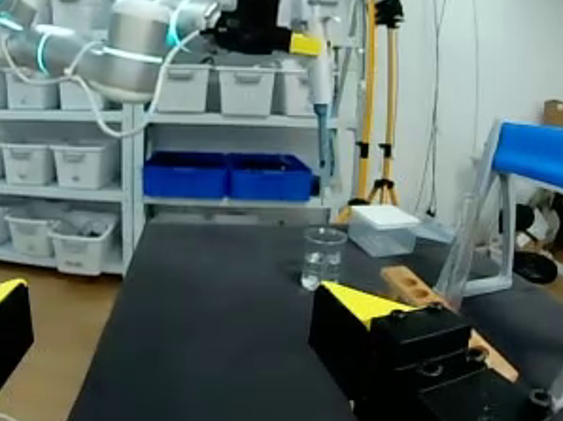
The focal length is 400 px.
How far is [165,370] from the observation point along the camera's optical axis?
388mm

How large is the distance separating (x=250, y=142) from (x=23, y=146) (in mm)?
1380

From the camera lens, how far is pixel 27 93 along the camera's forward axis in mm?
1728

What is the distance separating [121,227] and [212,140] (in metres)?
0.80

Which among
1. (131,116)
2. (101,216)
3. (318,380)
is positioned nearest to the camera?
(318,380)

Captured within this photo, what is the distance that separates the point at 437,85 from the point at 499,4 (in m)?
1.05

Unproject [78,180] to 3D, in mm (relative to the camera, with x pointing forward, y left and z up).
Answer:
(1871, 1044, 140)

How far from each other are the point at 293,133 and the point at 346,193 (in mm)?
591

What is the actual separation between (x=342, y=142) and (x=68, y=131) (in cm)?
175.2

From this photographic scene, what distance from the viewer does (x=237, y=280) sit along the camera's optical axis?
0.62m

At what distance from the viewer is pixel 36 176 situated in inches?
71.72

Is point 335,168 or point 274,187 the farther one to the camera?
point 335,168

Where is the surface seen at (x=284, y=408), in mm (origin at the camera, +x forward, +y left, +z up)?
(354, -14, -192)

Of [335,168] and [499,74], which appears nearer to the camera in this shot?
[335,168]

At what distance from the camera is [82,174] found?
1863 millimetres

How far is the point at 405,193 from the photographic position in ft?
9.17

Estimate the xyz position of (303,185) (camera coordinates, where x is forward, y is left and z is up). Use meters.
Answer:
(2.006, -0.110, 0.121)

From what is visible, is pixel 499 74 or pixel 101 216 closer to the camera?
pixel 101 216

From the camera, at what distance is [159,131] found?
7.834ft

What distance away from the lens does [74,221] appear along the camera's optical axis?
2.06m

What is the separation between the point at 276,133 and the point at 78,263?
144.2cm

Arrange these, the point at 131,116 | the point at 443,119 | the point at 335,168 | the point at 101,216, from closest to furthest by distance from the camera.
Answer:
the point at 131,116 < the point at 101,216 < the point at 335,168 < the point at 443,119

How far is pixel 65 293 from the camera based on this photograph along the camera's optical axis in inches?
72.53
